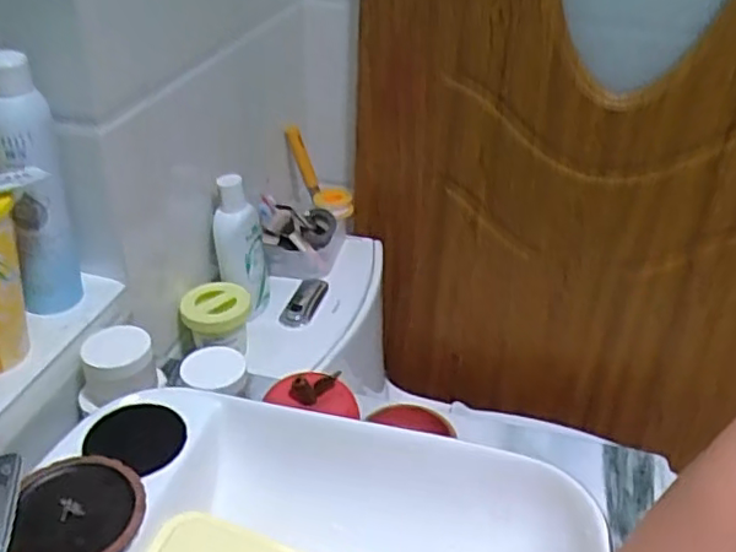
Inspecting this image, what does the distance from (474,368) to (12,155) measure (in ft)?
3.072

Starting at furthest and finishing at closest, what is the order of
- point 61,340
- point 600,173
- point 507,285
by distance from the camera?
point 507,285
point 600,173
point 61,340

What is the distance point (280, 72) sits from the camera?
111.7 centimetres

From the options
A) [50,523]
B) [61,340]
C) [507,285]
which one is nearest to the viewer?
[50,523]

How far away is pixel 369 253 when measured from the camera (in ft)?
3.860

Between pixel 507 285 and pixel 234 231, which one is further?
pixel 507 285

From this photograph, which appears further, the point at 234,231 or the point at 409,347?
the point at 409,347

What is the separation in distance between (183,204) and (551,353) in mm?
752

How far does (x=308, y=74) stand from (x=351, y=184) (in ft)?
0.747

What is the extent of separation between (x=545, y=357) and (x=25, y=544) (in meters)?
1.028

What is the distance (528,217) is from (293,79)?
435 millimetres

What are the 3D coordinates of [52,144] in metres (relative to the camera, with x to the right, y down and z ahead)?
(-0.276, -0.115, 0.623)

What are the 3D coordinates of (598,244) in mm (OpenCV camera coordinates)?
(380, -52, 1188)

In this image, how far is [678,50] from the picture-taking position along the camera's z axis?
4.190ft

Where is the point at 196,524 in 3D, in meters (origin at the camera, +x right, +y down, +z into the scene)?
(-0.119, 0.172, 0.499)

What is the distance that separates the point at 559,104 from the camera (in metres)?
1.138

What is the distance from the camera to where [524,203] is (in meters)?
1.152

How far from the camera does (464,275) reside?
123.4 cm

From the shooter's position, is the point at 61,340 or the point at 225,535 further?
the point at 61,340

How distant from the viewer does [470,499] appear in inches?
20.95

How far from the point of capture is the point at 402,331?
1.295 metres

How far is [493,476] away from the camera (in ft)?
1.708

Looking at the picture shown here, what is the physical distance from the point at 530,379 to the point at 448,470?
844 millimetres
